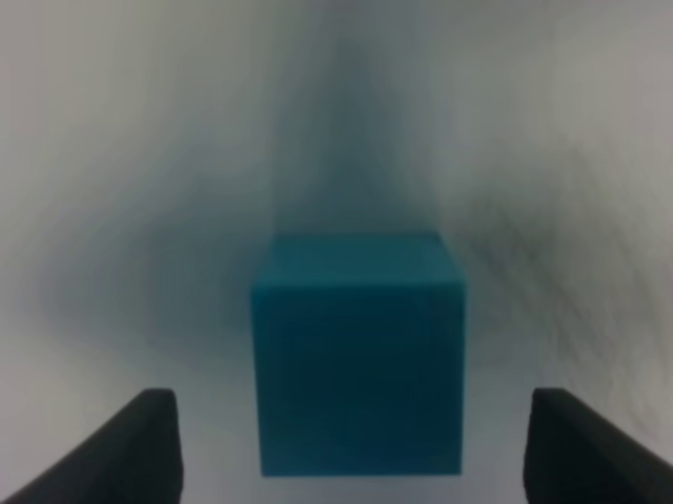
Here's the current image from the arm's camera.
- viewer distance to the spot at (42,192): 17.1 centimeters
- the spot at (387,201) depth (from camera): 16.6 centimeters
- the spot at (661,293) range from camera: 16.9 centimeters
